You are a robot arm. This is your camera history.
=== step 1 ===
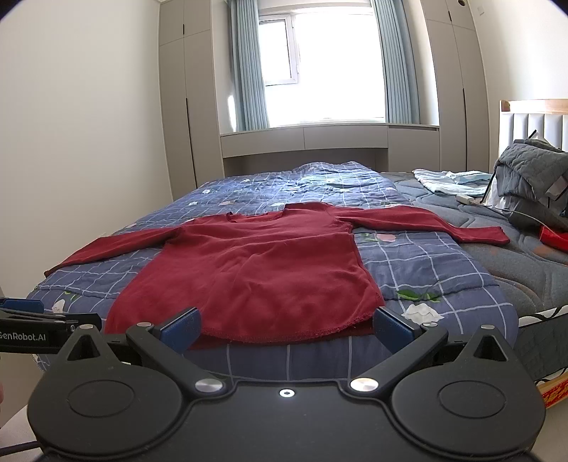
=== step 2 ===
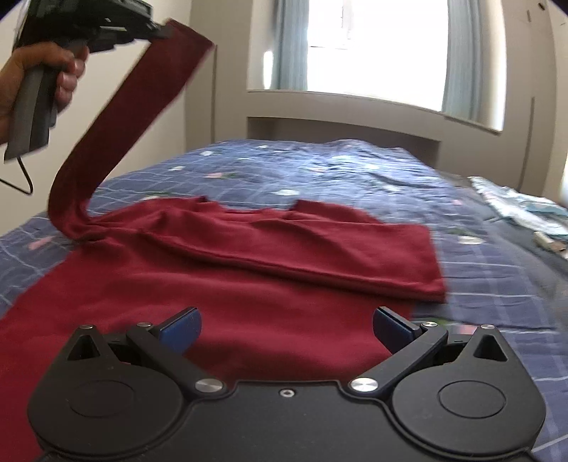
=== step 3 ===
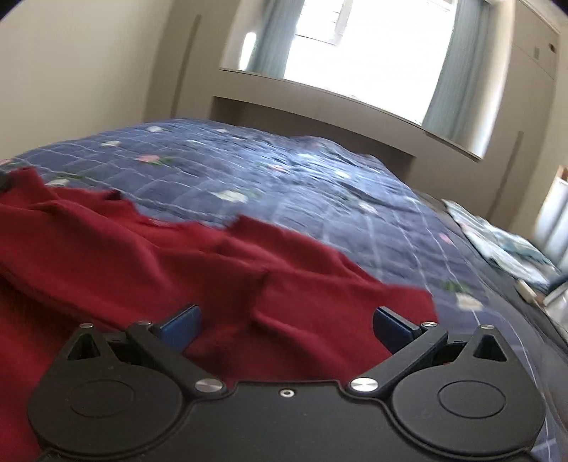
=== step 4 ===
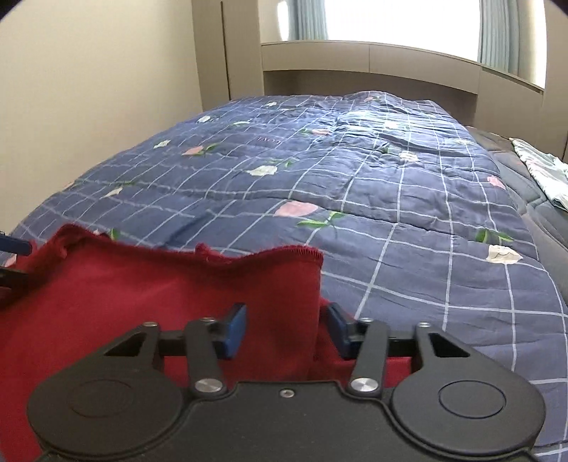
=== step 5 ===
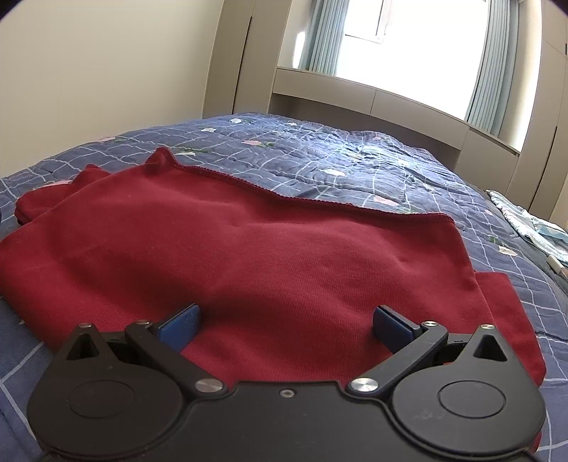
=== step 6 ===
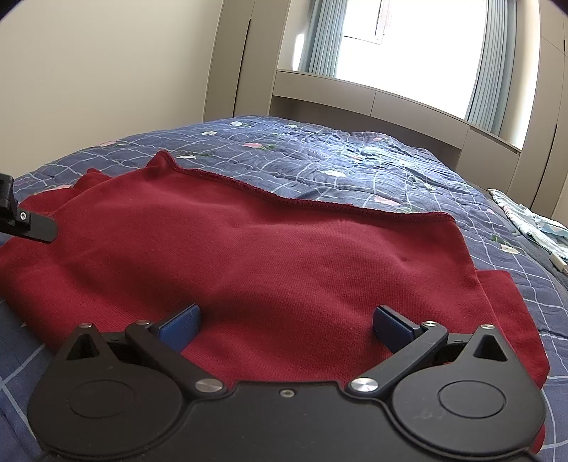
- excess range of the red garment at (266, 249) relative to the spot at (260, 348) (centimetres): 6.8
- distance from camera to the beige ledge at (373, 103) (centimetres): 150.3
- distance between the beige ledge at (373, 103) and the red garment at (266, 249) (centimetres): 169.8
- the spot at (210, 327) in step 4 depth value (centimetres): 9.2
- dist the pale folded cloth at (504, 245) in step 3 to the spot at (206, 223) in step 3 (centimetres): 97.7
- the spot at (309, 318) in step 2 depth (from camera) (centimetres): 20.6
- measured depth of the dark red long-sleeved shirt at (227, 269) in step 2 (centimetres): 26.3
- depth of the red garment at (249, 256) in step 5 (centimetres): 18.7
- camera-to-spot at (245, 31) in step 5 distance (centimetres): 145.2
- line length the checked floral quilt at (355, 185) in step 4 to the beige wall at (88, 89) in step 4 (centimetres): 148.9
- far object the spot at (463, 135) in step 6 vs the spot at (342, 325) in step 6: spot at (463, 135) in step 6
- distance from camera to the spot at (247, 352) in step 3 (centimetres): 14.0
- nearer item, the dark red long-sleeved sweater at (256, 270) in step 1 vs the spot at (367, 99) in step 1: dark red long-sleeved sweater at (256, 270) in step 1
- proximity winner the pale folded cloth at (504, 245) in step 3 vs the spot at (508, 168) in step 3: pale folded cloth at (504, 245) in step 3
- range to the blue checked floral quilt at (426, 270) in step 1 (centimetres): 34.8
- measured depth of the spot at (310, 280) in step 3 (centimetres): 20.7
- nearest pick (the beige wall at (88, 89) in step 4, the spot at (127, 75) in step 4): beige wall at (88, 89) in step 4
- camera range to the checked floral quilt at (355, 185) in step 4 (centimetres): 34.9
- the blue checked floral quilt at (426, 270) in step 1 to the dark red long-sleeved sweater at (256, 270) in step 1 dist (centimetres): 25.2
